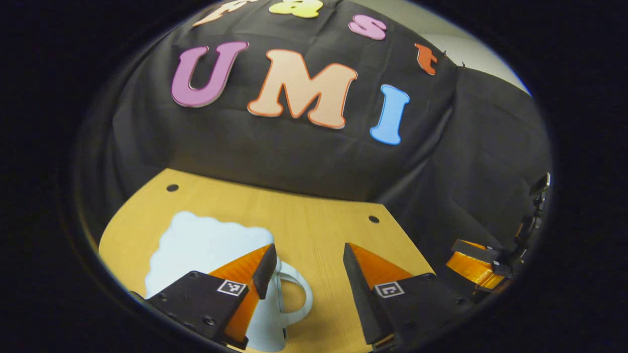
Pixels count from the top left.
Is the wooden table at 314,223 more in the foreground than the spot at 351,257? No.
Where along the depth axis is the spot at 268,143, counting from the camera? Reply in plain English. The spot at 268,143 is at a depth of 53.1 cm.
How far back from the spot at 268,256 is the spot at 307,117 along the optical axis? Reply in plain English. The additional distance from the camera to the spot at 307,117, beyond the spot at 268,256, is 39.6 cm.
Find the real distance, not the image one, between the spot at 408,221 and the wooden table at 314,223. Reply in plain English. Measured in 3D, the distance from the spot at 408,221 to the wooden table at 314,223 is 61.5 cm.
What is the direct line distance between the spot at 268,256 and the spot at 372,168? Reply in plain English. The straight-line distance between the spot at 268,256 and the spot at 372,168 is 63.8 cm.
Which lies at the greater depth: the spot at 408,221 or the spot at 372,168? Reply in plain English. For the spot at 408,221 versus the spot at 372,168, the deeper object is the spot at 408,221.
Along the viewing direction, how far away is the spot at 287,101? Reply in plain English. From the lens, the spot at 287,101 is about 46.5 cm away.
